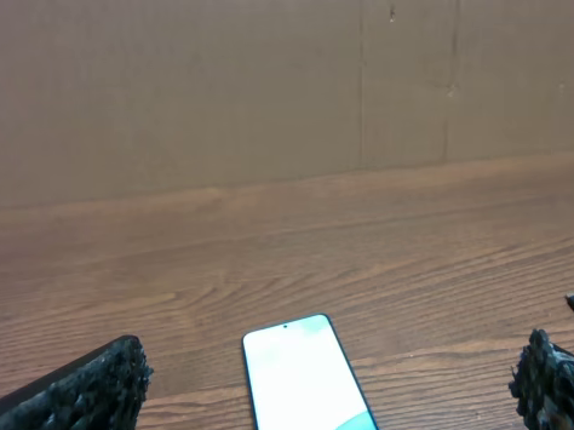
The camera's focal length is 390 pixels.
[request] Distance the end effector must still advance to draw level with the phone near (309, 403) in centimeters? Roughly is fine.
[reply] Approximately 12 cm.
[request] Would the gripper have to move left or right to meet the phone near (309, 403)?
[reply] Left.
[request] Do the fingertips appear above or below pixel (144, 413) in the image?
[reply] Above.
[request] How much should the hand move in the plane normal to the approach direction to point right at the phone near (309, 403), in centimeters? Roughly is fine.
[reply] Left: 2 cm, down: 16 cm.
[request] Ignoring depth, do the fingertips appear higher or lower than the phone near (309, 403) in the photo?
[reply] Higher.
